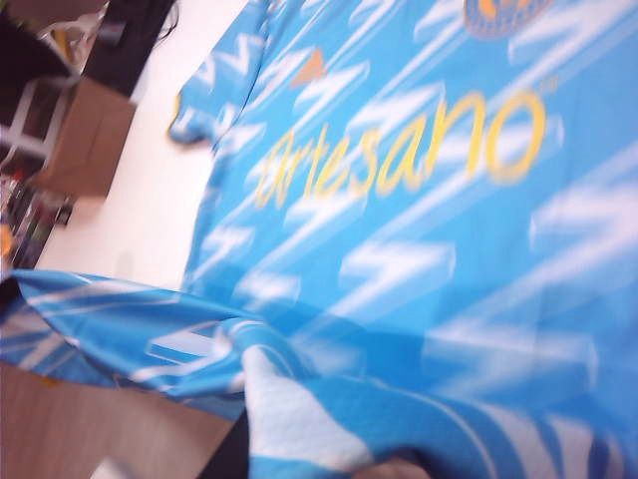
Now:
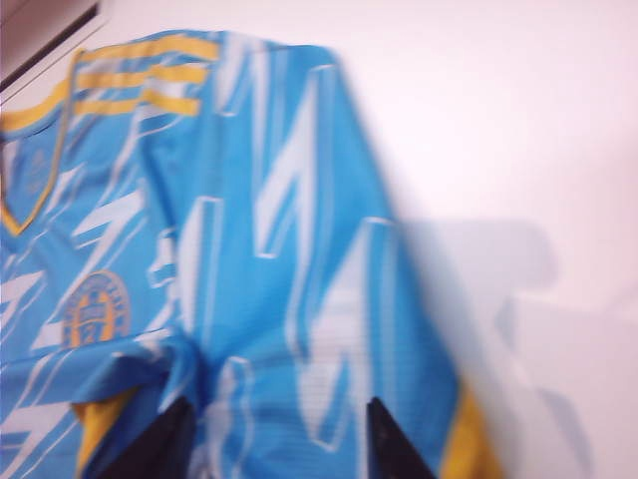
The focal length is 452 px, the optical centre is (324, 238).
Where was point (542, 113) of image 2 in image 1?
out of view
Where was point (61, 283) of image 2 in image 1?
out of view
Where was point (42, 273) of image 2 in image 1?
out of view
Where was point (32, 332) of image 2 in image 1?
[413, 21]
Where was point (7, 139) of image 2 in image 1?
out of view
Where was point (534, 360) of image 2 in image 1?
out of view
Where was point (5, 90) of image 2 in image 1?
out of view
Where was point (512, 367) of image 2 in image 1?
out of view
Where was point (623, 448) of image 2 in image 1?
out of view
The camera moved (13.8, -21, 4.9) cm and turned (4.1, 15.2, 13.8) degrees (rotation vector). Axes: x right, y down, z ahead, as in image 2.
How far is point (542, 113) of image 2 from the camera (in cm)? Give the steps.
Same point in image 1: out of view, so can't triangulate
Depth by eye ≈ 17.7 cm
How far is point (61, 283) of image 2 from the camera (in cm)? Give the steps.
Same point in image 1: out of view, so can't triangulate
Depth by eye ≈ 31.3 cm
